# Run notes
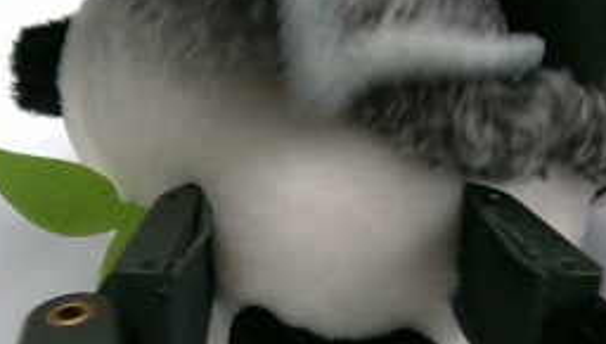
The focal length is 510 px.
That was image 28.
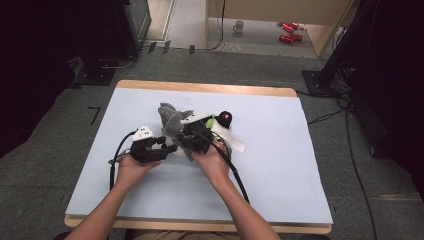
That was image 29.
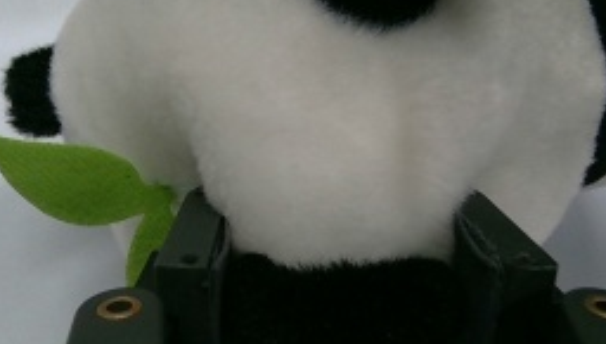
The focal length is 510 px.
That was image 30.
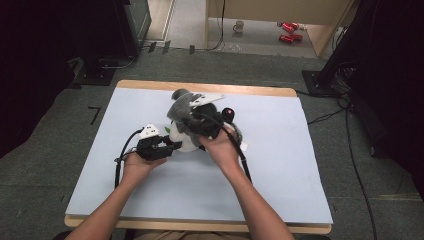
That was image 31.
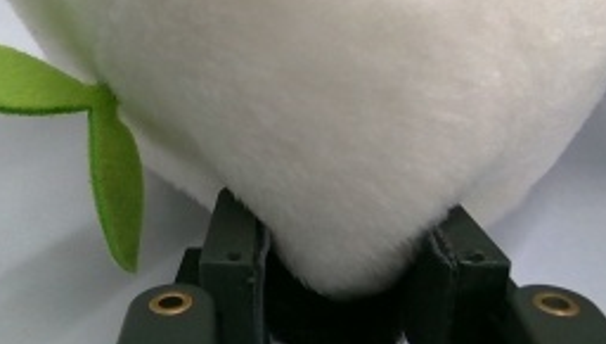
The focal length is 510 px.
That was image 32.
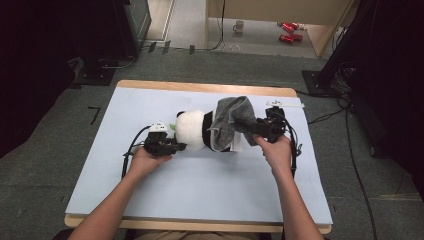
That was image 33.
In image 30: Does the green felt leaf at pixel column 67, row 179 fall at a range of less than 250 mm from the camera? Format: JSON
{"answer": true}
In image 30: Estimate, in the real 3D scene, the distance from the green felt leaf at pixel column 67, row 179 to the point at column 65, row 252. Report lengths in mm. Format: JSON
{"answer_mm": 66}
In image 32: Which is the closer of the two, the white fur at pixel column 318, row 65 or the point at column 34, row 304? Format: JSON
{"answer": "white fur at pixel column 318, row 65"}
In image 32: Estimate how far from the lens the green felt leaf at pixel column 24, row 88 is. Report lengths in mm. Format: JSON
{"answer_mm": 85}
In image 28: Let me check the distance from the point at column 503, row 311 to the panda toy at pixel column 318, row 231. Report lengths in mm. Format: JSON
{"answer_mm": 38}
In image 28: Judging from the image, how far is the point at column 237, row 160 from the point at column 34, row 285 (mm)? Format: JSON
{"answer_mm": 86}
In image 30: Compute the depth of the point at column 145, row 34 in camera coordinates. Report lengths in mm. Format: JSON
{"answer_mm": 91}
